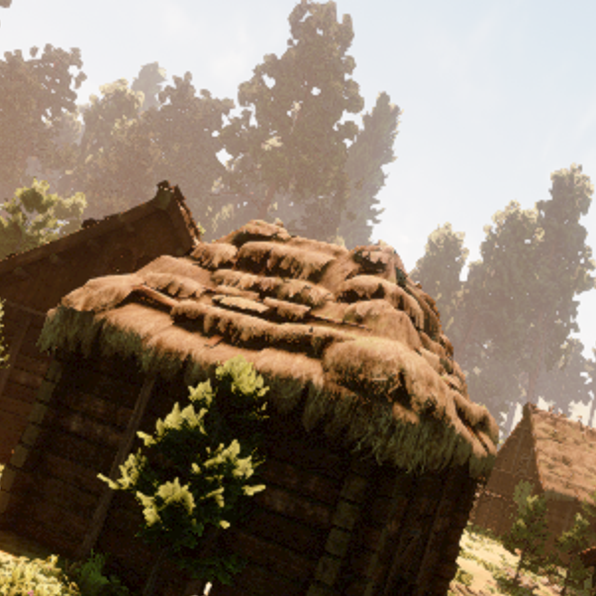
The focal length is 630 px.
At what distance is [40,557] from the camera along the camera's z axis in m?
9.80

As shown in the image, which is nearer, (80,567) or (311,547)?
(311,547)

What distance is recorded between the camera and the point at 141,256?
1829cm

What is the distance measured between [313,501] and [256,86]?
77734 millimetres

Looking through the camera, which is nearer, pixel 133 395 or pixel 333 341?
pixel 333 341

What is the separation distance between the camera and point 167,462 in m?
10.0

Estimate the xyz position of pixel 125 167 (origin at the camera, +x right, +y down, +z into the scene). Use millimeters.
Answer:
(-18347, -14106, 75520)

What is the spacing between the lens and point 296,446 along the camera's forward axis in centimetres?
911

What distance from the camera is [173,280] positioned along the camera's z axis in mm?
11170

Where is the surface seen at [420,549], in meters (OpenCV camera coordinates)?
(2.33, 4.75, 11.38)

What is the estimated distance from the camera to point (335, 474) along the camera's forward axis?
8721 millimetres

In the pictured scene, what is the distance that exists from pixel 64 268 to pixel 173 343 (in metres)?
9.49

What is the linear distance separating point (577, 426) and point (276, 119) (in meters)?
59.0

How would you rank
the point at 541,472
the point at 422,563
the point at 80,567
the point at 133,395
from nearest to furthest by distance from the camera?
the point at 80,567, the point at 133,395, the point at 422,563, the point at 541,472

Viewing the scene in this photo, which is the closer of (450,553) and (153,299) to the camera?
(153,299)

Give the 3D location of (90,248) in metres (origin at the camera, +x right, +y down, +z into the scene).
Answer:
(-5.41, -1.24, 18.31)

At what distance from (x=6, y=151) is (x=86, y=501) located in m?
67.6

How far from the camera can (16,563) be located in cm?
909

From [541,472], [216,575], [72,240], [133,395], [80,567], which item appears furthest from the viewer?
[541,472]

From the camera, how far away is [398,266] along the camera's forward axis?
35.8 ft

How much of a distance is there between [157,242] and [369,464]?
1176cm

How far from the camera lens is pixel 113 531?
10.1 m

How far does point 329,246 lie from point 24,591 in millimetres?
6974
